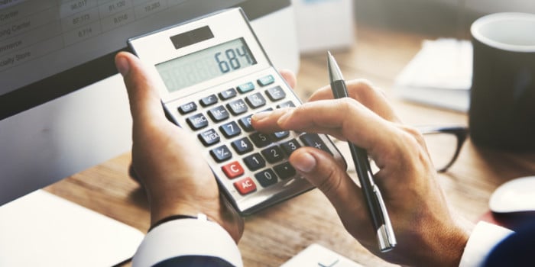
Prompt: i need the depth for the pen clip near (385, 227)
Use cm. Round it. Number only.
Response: 62

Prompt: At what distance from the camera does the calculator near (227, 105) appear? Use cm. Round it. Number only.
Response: 69

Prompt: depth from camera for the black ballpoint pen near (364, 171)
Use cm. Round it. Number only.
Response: 63

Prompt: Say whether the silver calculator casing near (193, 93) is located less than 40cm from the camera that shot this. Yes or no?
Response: No.

